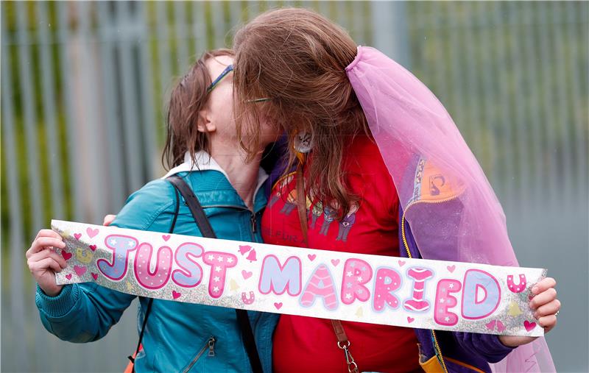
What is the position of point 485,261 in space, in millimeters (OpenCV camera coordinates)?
(552, 217, 4066)

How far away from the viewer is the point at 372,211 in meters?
4.33

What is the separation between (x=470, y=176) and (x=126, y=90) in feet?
20.4

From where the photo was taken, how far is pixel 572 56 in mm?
10836

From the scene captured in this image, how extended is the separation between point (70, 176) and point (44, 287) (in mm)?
5649

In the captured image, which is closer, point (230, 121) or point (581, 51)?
point (230, 121)

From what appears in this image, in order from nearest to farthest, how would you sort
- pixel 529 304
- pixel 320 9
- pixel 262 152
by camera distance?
pixel 529 304
pixel 262 152
pixel 320 9

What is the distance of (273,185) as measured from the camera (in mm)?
4887

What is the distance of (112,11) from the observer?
32.6 ft

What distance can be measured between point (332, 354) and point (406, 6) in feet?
20.5

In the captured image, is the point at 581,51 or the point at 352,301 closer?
the point at 352,301

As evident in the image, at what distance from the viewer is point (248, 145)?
4.61 m

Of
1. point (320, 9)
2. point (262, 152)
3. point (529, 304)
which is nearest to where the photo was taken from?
point (529, 304)

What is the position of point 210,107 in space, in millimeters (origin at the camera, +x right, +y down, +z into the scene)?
(-291, -277, 4902)

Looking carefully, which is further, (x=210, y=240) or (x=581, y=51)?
(x=581, y=51)

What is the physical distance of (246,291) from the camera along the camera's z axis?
14.1 feet

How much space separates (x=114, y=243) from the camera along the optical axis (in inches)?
173

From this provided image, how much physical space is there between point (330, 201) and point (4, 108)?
574 cm

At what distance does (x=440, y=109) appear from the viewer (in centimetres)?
423

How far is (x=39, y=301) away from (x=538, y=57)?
7.01 m

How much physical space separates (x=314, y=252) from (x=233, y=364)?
0.53m

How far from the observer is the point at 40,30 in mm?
9805

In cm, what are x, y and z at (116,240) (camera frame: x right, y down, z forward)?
(-56, 17, 441)
